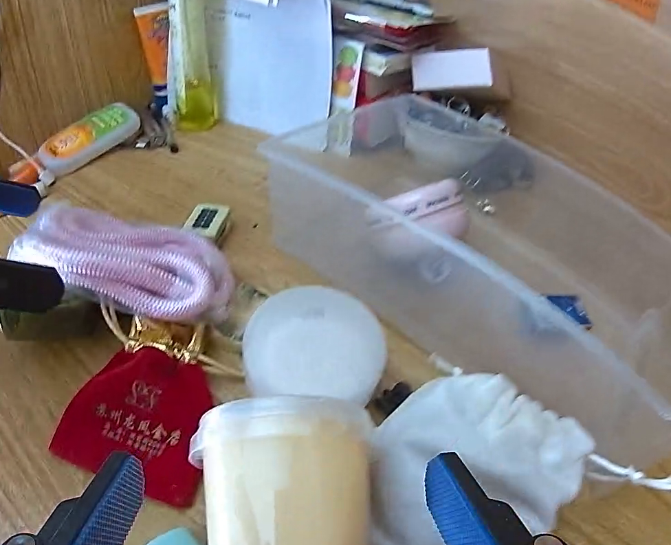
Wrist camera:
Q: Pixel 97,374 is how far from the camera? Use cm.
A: It's 18.0 cm away.
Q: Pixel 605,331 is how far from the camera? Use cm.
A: It's 25.4 cm away.
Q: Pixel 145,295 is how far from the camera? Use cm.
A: It's 18.8 cm away.
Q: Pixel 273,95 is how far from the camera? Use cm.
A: It's 37.9 cm away.
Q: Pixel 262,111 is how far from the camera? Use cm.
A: It's 39.6 cm away.
